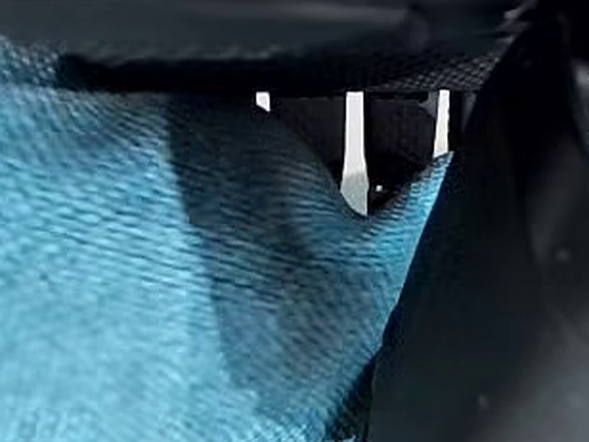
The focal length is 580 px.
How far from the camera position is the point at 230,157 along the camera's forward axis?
0.083m

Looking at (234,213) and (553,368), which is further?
(234,213)

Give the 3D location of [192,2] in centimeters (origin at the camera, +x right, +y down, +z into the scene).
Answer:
(-1.1, -2.4, 6.4)

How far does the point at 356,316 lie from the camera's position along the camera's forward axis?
0.086m

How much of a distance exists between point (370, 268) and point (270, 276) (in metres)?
0.014

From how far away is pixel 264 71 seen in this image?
0.078 metres

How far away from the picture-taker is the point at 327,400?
0.089 metres

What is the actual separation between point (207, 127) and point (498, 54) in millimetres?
41

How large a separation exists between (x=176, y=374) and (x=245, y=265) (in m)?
0.017

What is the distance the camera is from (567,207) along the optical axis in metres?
0.059

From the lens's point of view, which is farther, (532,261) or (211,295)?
(211,295)

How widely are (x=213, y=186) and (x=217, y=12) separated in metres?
0.027

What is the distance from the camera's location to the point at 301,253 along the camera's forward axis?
0.280ft

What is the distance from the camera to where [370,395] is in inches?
3.49

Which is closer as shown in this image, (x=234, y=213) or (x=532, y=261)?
(x=532, y=261)

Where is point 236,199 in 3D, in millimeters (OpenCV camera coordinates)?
(-8, -3, 85)

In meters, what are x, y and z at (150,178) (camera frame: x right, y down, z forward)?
(-0.019, -0.006, 0.082)

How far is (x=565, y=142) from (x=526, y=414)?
0.033m

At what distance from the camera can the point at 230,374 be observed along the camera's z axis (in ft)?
0.282

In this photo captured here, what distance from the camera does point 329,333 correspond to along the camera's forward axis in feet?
0.283
